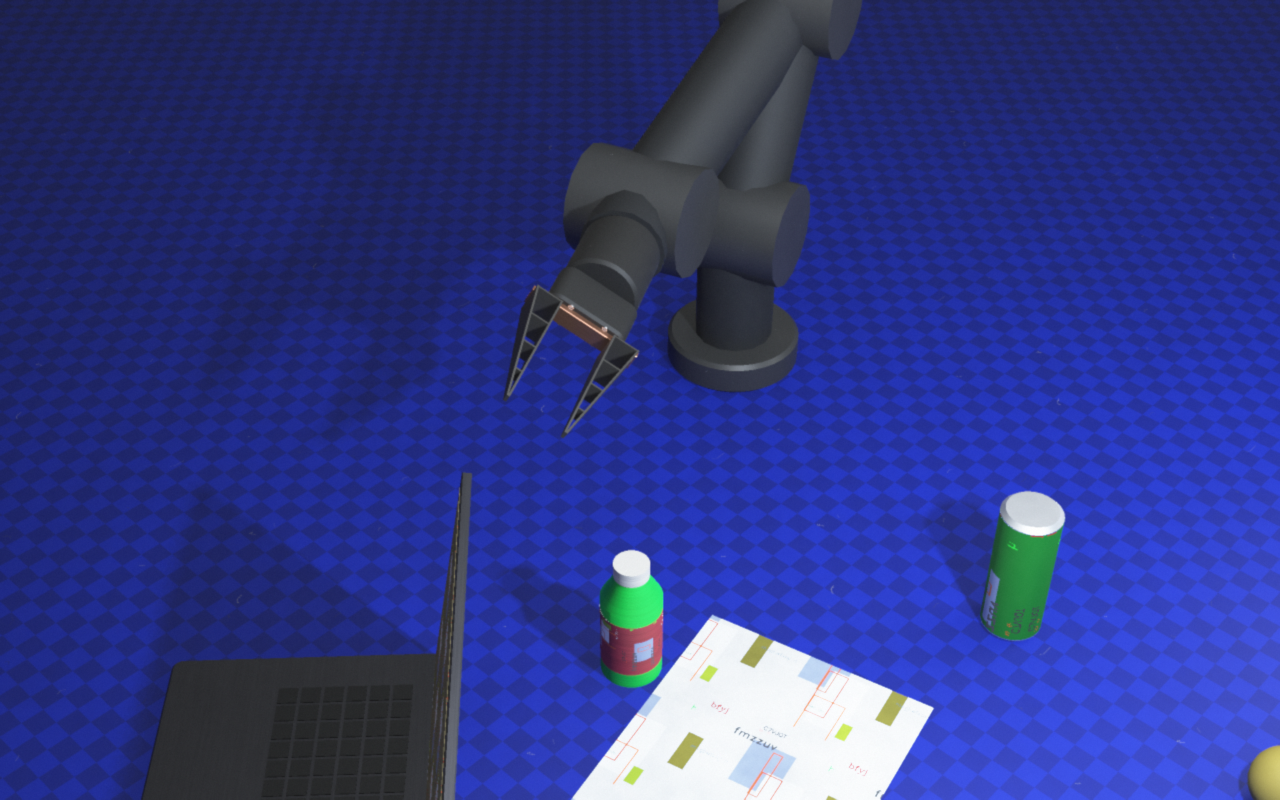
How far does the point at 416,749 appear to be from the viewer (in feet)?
4.34

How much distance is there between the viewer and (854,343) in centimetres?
177.5

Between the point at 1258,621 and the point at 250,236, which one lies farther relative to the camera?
the point at 250,236

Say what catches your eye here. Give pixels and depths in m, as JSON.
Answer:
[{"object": "bottle", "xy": [631, 622], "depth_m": 1.342}]

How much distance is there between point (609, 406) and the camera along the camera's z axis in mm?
1688

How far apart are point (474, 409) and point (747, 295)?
302mm

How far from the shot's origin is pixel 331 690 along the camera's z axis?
4.495ft

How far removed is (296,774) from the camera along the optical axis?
1.30 m

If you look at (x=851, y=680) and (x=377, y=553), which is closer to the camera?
(x=851, y=680)

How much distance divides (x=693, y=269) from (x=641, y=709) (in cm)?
42.7

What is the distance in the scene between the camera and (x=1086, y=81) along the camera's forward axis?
2.25 metres

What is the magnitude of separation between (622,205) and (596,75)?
32.27 inches

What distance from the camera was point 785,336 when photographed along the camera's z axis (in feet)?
5.66

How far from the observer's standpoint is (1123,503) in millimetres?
1576

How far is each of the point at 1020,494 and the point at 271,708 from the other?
64.8 cm

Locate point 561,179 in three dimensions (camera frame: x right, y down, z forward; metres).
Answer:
(-0.097, -0.273, 2.039)

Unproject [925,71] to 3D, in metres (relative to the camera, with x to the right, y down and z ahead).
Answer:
(0.394, -0.453, 2.269)

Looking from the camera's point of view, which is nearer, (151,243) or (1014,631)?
(1014,631)
